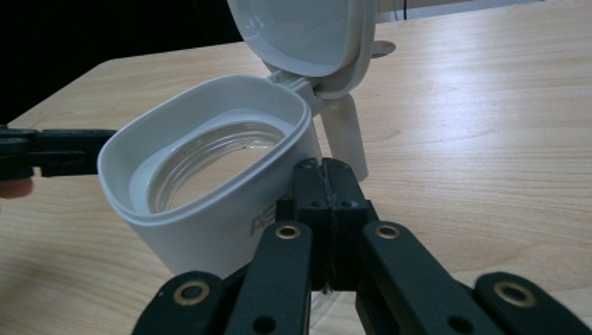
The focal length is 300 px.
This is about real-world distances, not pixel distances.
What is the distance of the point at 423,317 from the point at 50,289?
255mm

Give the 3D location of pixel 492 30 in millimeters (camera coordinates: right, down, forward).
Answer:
(218, -152, 334)

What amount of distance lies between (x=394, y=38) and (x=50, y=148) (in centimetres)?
36.4

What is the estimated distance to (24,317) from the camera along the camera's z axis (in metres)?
0.196

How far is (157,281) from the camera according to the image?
192 mm

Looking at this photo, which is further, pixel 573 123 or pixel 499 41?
pixel 499 41

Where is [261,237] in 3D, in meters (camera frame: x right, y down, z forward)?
(-0.008, 0.016, 0.070)

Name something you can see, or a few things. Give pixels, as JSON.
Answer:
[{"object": "glossy lid", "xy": [307, 35]}]

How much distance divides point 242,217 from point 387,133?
0.594 feet

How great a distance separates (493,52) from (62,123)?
0.548 m

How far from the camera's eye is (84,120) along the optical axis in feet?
1.374

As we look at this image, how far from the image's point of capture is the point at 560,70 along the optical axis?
25.4 centimetres

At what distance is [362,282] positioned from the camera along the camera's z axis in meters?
0.078

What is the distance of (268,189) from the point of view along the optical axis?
0.100 metres

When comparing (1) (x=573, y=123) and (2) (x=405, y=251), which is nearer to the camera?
(2) (x=405, y=251)

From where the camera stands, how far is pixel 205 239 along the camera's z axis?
0.094 meters

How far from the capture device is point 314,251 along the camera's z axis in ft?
0.267

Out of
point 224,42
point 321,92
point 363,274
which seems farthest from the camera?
point 224,42
